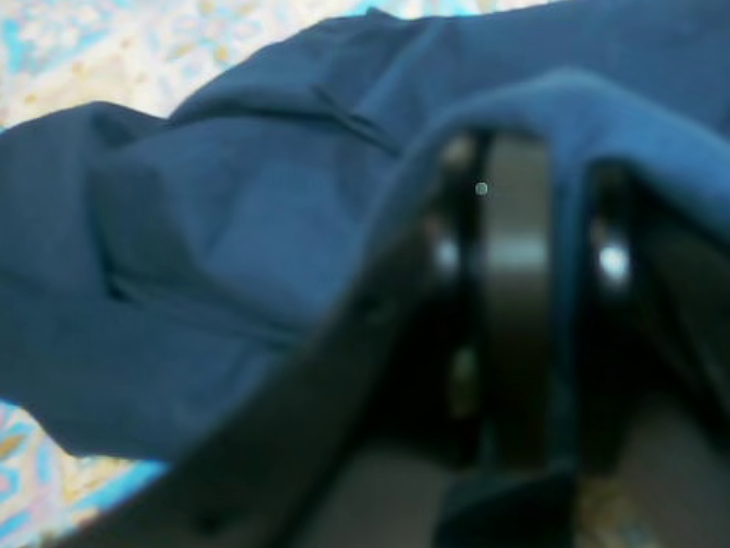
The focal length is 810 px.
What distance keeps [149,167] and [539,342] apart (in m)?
0.309

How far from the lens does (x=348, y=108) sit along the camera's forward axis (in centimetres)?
36.4

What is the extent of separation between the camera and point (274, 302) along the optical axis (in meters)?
0.347

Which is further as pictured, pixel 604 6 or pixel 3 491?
pixel 3 491

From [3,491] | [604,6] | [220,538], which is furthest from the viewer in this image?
[3,491]

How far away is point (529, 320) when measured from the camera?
0.297 ft

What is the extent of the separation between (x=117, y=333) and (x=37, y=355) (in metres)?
0.046

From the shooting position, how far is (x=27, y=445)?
417 millimetres

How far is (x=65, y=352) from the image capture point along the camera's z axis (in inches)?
16.08

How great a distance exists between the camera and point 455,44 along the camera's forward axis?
0.345m

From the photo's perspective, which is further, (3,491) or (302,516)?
(3,491)

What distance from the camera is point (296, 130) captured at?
372mm

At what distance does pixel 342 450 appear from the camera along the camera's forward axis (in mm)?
69

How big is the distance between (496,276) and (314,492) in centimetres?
3.5

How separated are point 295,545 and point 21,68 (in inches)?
21.14

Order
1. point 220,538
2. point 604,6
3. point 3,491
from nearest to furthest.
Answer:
1. point 220,538
2. point 604,6
3. point 3,491

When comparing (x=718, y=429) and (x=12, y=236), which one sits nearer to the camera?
(x=718, y=429)

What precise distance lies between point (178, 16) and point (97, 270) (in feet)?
0.587

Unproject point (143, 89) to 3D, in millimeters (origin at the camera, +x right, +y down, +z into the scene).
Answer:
(-119, -105, 486)

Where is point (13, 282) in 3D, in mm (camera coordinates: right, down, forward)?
(-160, 3, 426)

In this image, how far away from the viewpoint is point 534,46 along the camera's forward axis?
1.070 ft

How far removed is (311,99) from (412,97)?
0.159 ft

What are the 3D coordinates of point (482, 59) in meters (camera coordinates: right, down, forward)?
(0.050, -0.091, 0.336)
